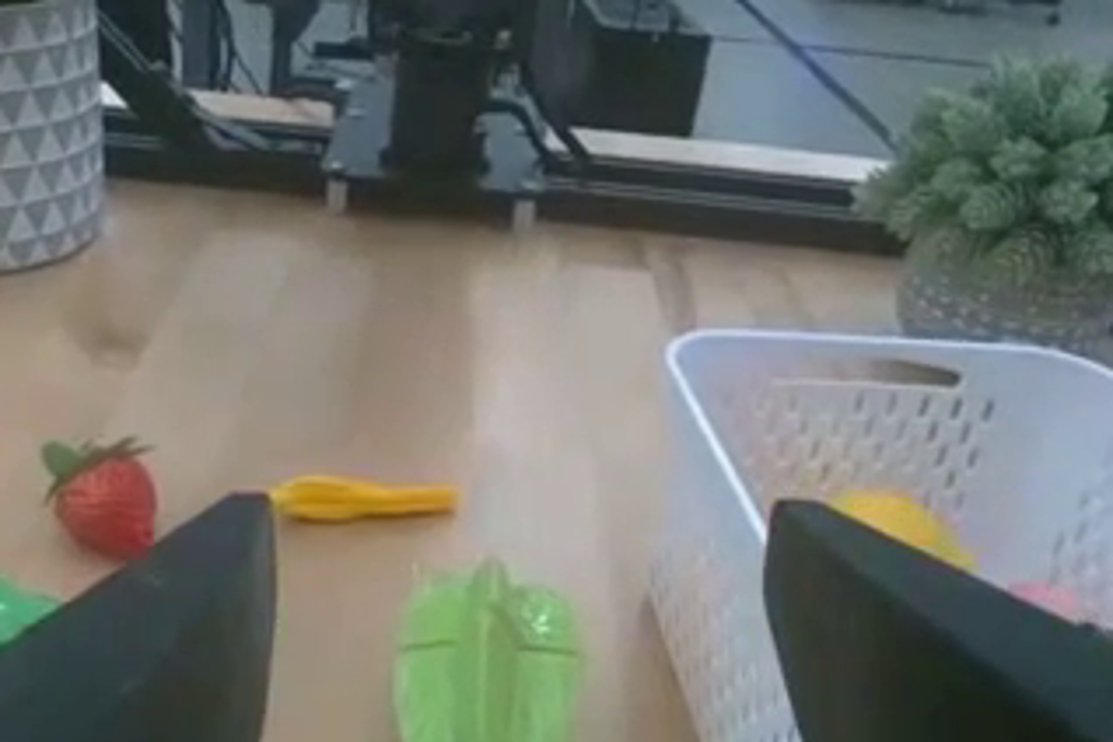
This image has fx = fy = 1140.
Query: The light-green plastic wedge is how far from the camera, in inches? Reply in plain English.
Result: Seen from the camera, the light-green plastic wedge lies at a depth of 11.4 inches.
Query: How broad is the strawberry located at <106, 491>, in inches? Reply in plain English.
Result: A gripper closing on the strawberry located at <106, 491> needs an opening of about 1.3 inches.
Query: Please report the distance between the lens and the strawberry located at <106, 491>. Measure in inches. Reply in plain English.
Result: The camera's distance to the strawberry located at <106, 491> comes out to 14.2 inches.
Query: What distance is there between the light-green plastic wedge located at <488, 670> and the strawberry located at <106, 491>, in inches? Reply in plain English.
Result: The actual distance between the light-green plastic wedge located at <488, 670> and the strawberry located at <106, 491> is close to 5.5 inches.
